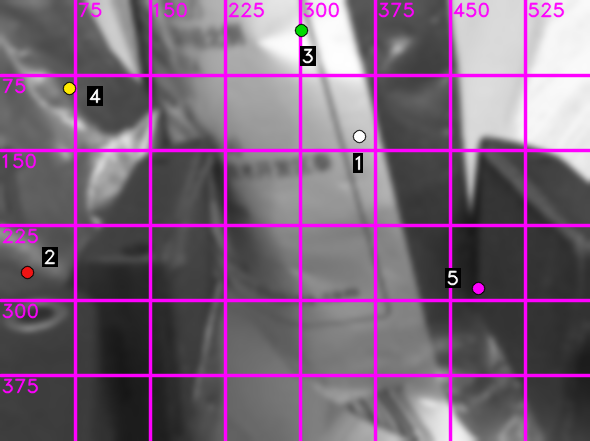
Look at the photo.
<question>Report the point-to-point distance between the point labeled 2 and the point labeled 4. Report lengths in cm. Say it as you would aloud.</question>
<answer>three centimetres</answer>
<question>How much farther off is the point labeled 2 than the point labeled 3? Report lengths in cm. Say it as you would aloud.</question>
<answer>four centimetres</answer>
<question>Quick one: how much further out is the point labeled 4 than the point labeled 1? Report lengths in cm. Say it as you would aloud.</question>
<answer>three centimetres</answer>
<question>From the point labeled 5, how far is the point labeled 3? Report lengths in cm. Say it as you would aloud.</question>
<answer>five centimetres</answer>
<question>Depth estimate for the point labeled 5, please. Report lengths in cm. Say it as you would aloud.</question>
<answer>eleven centimetres</answer>
